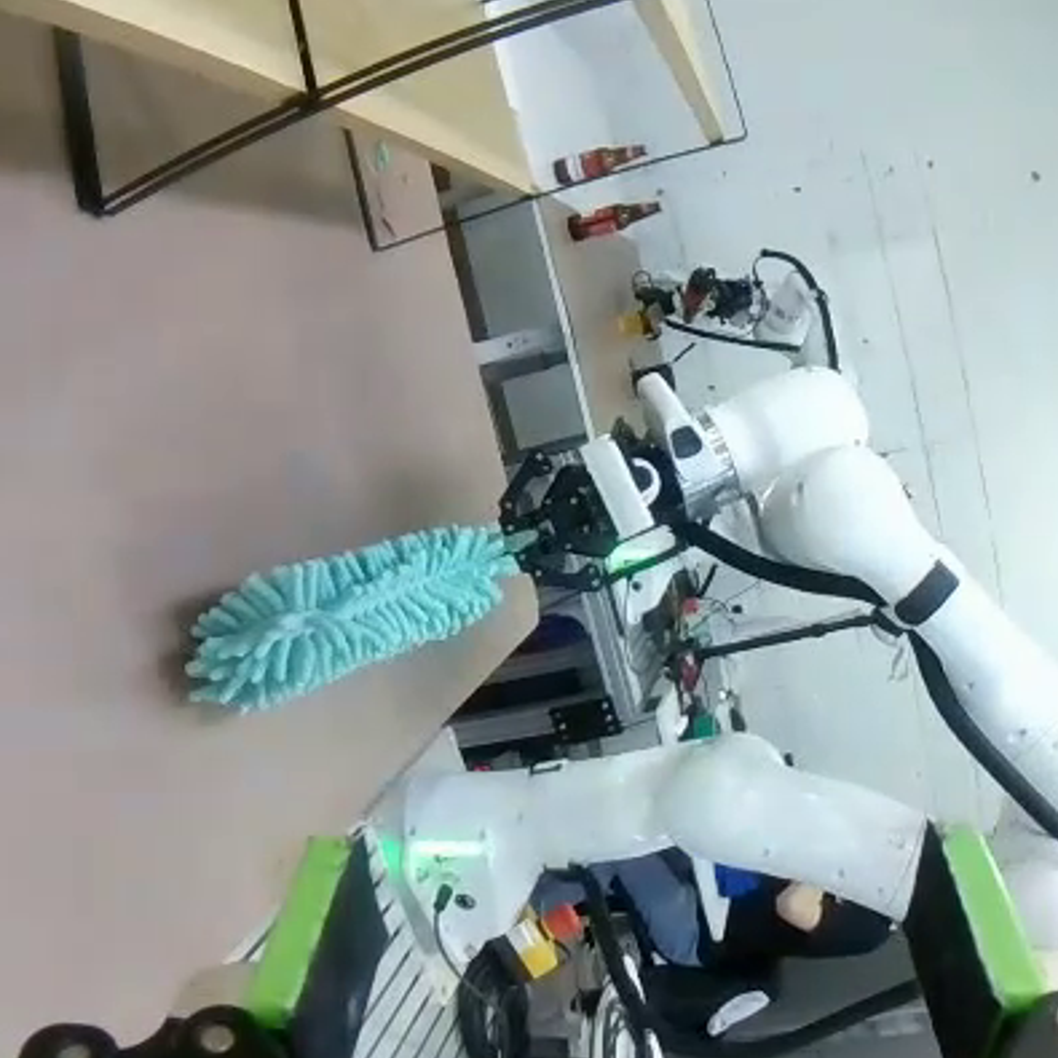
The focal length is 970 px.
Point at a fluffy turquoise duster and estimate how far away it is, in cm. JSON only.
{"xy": [312, 620], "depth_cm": 54.2}
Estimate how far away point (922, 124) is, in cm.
263.3
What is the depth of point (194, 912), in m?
0.471
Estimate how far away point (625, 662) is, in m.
1.857
